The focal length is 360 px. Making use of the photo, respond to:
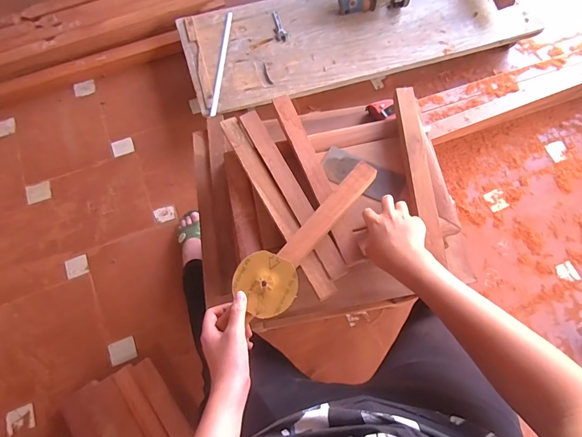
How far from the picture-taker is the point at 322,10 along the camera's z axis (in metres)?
1.37

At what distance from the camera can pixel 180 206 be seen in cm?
126.3

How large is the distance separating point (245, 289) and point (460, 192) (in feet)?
3.15

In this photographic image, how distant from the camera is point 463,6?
1.34 metres

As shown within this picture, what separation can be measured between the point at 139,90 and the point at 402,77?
3.311 feet

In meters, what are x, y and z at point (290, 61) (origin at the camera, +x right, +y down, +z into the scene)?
(0.000, -0.552, 1.283)

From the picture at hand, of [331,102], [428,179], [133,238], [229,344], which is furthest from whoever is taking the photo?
[331,102]

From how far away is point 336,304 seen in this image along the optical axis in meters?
0.62

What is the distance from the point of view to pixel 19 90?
143.2 cm

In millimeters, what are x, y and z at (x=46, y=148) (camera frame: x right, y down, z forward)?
(-887, -253, 1373)

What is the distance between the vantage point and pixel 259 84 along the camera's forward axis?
125.9 cm

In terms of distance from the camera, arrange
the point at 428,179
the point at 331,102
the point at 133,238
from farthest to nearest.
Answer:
1. the point at 331,102
2. the point at 133,238
3. the point at 428,179

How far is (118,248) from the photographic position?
3.944 feet

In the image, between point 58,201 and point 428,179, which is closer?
point 428,179

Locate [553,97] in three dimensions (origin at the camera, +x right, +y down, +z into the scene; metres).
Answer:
(0.975, -0.450, 1.308)

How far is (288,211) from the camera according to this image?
598mm

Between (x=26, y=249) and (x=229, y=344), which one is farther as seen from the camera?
(x=26, y=249)

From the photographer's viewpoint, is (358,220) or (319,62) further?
(319,62)

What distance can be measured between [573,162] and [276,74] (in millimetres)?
1086

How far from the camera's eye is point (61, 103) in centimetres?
143.4

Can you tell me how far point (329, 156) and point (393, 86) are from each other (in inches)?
35.71

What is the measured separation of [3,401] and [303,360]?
86.2 centimetres

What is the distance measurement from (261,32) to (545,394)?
4.476ft
